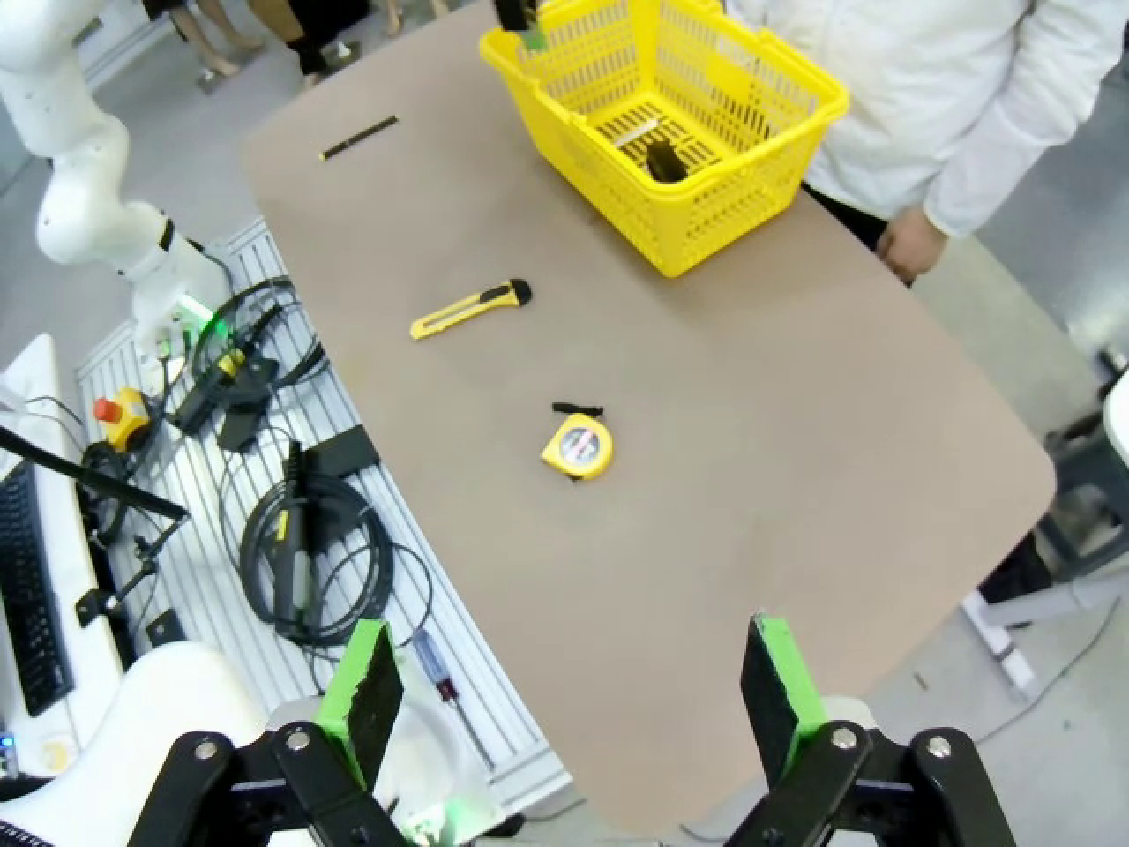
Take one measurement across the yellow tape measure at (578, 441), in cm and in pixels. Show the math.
Real span ≈ 5.9 cm
Endpoints: (554, 435), (612, 450)
Apparent span = √((612 − 554)² + (450 − 435)²) = 60 px
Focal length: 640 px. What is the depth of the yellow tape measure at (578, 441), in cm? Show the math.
Distance from the camera = focal length × real span / apparent span = 640 × 5.9 / 60 = 62.9 cm
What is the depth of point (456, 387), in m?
0.686
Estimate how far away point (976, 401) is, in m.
0.595
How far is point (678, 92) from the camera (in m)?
0.755
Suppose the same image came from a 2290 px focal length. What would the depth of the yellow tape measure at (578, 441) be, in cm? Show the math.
Distance from the camera = focal length × real span / apparent span = 2290 × 5.9 / 60 = 225.2 cm
